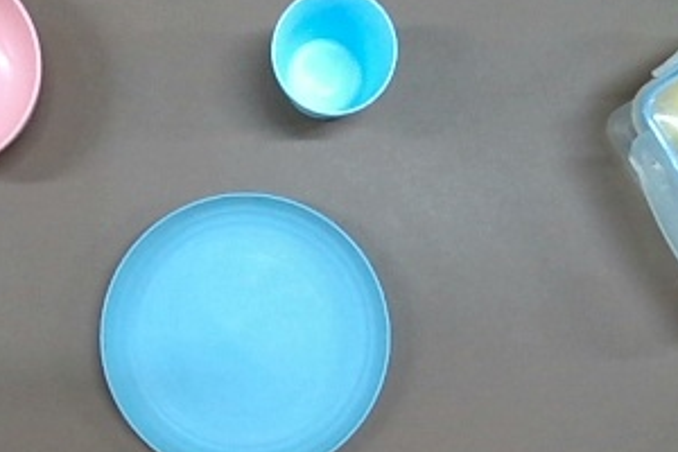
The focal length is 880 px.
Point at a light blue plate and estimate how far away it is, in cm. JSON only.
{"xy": [247, 324], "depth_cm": 62.2}
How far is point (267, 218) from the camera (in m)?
0.62
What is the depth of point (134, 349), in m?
0.62
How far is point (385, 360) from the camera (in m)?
0.62
